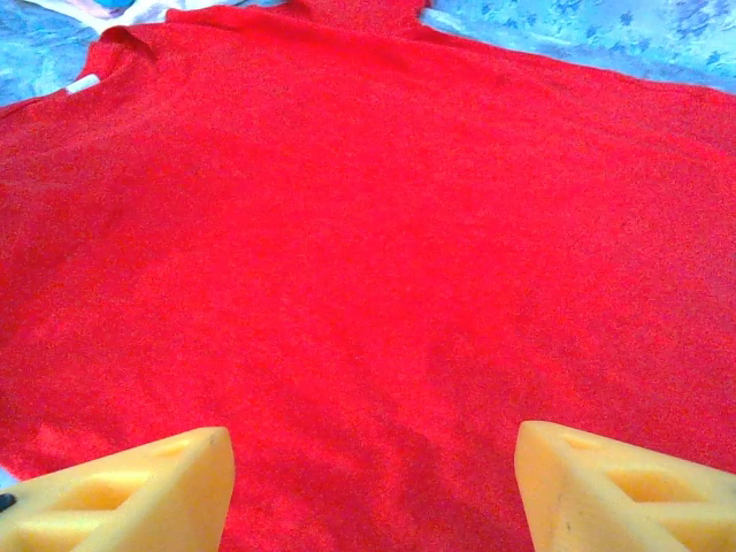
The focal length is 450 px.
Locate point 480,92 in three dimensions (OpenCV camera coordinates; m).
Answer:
(0.092, -0.154, 0.374)

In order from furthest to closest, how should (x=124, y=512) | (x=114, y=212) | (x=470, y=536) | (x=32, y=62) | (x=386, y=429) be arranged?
(x=32, y=62)
(x=114, y=212)
(x=386, y=429)
(x=470, y=536)
(x=124, y=512)

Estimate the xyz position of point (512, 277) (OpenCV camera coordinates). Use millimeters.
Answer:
(81, 1, 254)

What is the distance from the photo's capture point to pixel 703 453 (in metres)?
0.194

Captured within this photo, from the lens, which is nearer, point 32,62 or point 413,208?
point 413,208

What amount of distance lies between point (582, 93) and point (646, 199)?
130 millimetres

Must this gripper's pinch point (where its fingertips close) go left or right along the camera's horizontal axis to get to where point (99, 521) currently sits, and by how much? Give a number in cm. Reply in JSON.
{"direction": "left", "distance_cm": 3.7}

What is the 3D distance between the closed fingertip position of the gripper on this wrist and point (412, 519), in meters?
0.106

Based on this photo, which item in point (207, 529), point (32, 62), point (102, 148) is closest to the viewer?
point (207, 529)

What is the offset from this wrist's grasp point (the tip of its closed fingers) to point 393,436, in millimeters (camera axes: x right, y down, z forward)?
(10, 35, 105)

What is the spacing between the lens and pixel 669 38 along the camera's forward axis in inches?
16.93

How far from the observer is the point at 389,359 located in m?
0.221

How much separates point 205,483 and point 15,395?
0.187 m

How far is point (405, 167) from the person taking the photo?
0.313m

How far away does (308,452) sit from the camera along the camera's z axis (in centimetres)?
19.4

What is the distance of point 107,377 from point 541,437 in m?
0.207

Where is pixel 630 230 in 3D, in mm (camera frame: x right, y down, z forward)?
(162, -29, 276)

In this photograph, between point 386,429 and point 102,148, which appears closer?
point 386,429

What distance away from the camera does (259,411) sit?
0.671 ft

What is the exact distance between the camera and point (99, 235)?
269mm

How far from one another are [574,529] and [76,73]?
0.497 metres

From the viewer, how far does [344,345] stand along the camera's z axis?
0.742ft

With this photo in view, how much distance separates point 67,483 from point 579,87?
16.90 inches

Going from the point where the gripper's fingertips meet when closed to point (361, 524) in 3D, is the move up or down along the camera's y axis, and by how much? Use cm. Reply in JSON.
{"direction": "down", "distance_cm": 6.3}

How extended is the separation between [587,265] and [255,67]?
1.037ft

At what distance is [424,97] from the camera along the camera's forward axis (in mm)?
370

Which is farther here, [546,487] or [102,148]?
[102,148]
